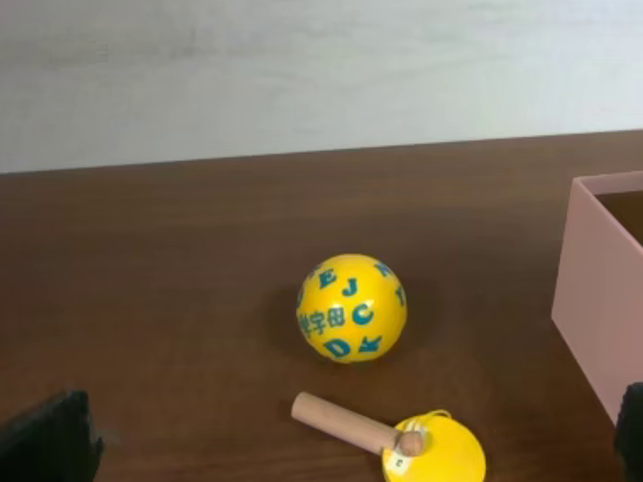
### If the image is rotated 180 degrees, which side of the disc does the wooden handle end up on: right or left?
right

### If this image were displayed mirrored, would the disc show up on the left or right half?
left

### Going from the top of the image toward the bottom, which do you get to later: the wooden handle or the yellow lettered ball?
the wooden handle

### Turn the image upside down: which of the yellow lettered ball or the disc would now appear higher?
the disc

